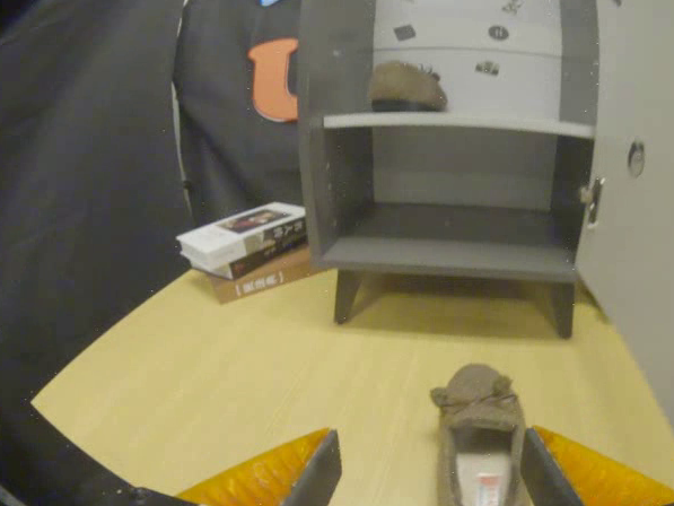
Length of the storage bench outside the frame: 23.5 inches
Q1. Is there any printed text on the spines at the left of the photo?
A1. Yes, there is.

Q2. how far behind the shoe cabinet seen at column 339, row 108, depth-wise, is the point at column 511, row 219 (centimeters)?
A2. Along the viewing axis, the point at column 511, row 219 lies beyond the shoe cabinet seen at column 339, row 108 by 4.5 cm.

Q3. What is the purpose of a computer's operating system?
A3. An operating system manages a computer's hardware and allows other programs to run.

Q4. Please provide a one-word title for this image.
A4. Tabletop

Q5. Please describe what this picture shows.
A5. The picture shows a small grey cabinet with its door open on a light wooden surface, with a brown shoe in front of it, another brown item on its shelf, and a stack of books beside it.

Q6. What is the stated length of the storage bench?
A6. 23.5 inches

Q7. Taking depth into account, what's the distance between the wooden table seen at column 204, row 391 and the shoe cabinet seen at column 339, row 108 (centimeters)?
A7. The segment joining the wooden table seen at column 204, row 391 and the shoe cabinet seen at column 339, row 108 has a length of 20.9 cm.

